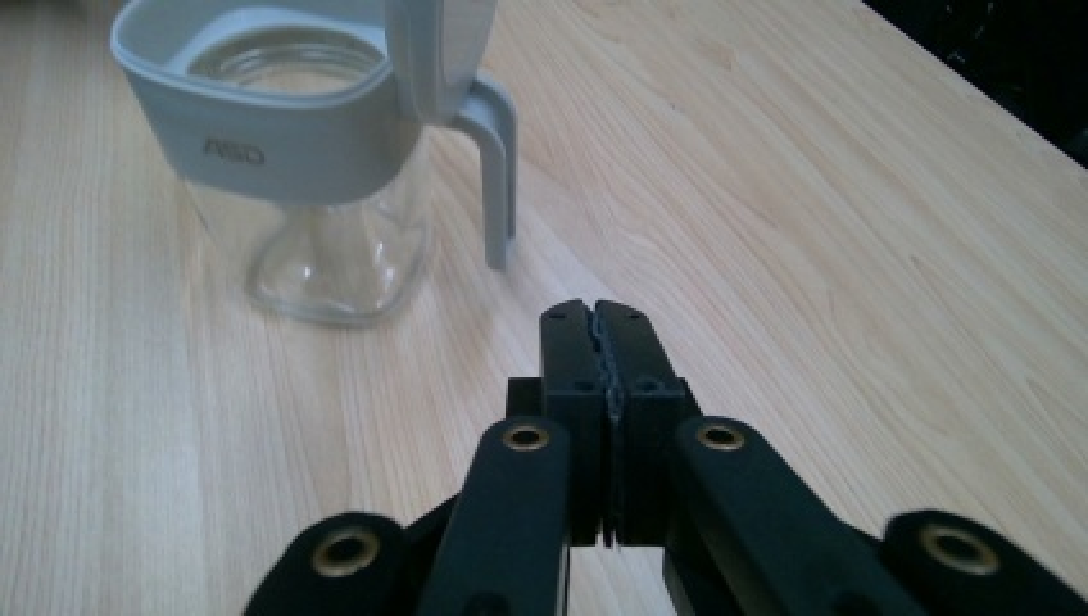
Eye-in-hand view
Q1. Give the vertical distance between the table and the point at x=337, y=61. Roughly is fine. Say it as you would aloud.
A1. eight centimetres

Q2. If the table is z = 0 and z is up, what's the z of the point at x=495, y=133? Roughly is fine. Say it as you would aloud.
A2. eight centimetres

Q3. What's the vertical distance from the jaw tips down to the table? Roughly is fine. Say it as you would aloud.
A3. ten centimetres

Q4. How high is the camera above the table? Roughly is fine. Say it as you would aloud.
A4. twenty centimetres

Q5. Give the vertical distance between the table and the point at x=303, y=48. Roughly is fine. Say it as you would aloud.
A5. eight centimetres

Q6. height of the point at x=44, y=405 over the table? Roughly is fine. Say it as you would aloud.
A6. zero centimetres

